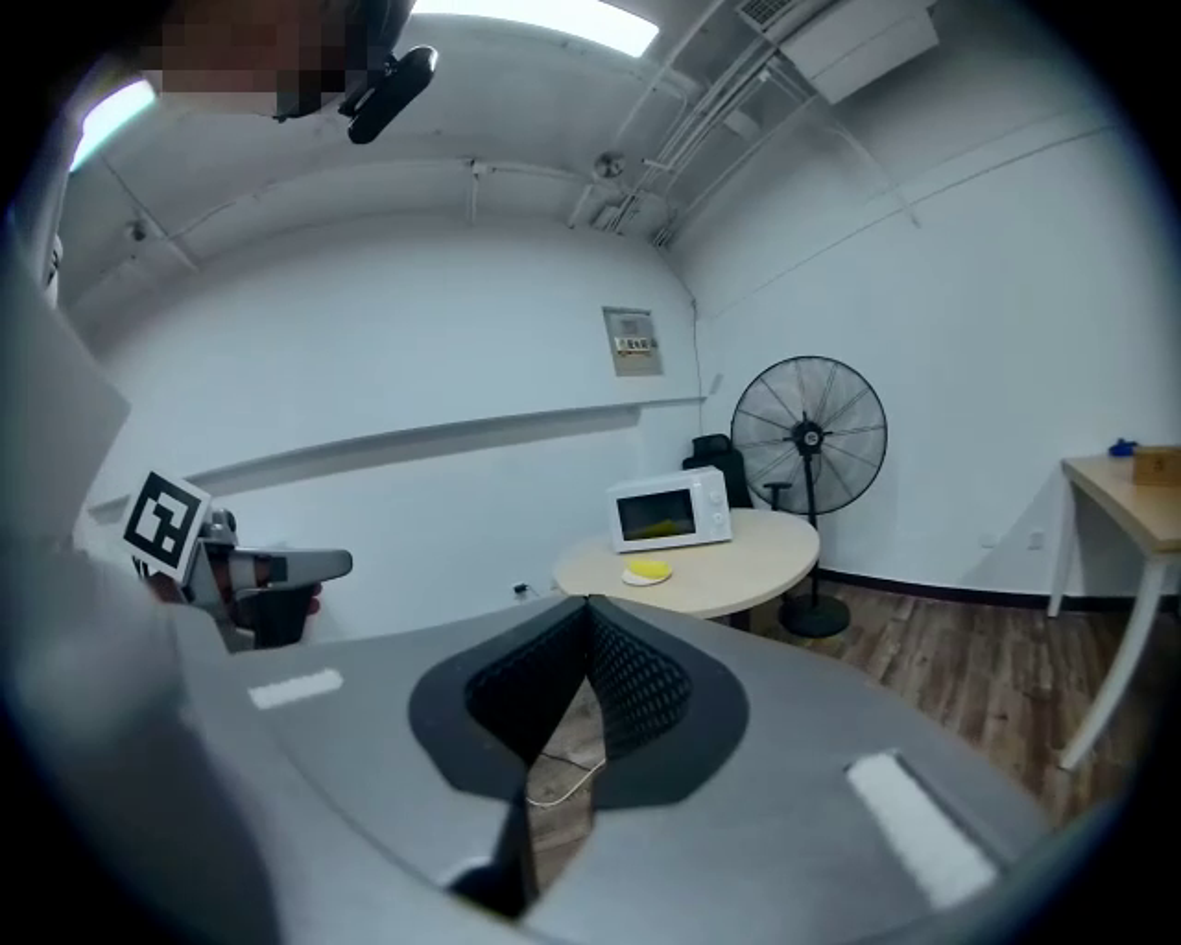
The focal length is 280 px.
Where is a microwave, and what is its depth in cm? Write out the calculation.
Position in the image: (674, 510)
Edge pixels: (609, 517), (726, 503)
Size in pixels = √((726 - 609)² + (517 - 503)²) = 118 px
True size ≈ 42.7 cm
Distance = focal length × true size / size in pixels = 280 × 42.7 / 118 = 101.3 cm
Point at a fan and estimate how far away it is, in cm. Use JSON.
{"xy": [809, 421], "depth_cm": 117.0}
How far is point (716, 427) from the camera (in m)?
2.225
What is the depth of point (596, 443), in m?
1.965
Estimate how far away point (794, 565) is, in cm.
62.5
